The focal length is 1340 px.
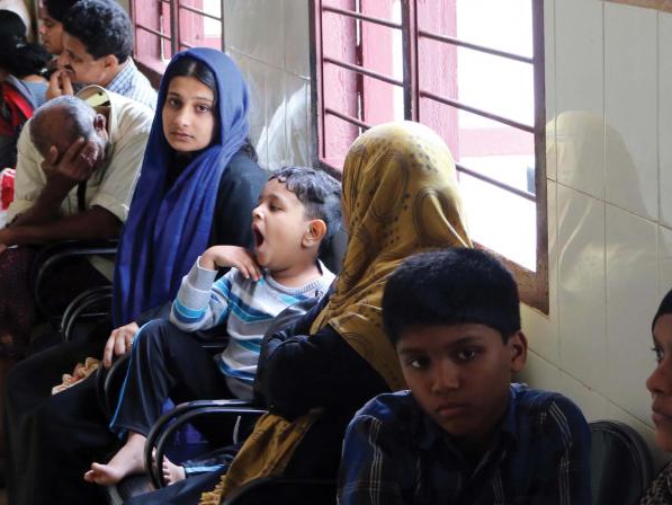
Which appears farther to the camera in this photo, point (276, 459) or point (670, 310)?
point (276, 459)

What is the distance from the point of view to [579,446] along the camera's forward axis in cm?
202

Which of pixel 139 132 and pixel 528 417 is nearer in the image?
pixel 528 417

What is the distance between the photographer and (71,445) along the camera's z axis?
3473 mm

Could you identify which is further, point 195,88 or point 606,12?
point 195,88

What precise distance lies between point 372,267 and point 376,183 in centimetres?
17

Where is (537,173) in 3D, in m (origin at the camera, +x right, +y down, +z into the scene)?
(0.40, -0.16, 2.67)

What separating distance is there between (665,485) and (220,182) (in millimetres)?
2218

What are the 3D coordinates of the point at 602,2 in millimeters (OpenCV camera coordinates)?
(468, -438, 2352)

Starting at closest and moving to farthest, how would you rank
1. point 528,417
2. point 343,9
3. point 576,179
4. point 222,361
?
1. point 528,417
2. point 576,179
3. point 222,361
4. point 343,9

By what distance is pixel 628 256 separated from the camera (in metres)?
2.32

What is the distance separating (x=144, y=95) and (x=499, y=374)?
317cm

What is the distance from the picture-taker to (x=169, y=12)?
260 inches

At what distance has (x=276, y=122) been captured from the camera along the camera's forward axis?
4543 millimetres

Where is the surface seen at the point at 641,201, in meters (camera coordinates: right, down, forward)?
(0.52, -0.09, 2.27)

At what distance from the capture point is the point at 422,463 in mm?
2092

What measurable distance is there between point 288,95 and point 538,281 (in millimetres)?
1836

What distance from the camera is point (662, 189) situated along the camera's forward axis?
2.19 metres

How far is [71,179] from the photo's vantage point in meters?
4.33

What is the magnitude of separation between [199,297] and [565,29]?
3.84 feet

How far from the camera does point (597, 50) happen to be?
2.39 metres

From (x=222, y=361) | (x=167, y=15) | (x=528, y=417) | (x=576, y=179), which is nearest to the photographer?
(x=528, y=417)

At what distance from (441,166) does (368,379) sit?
18.0 inches
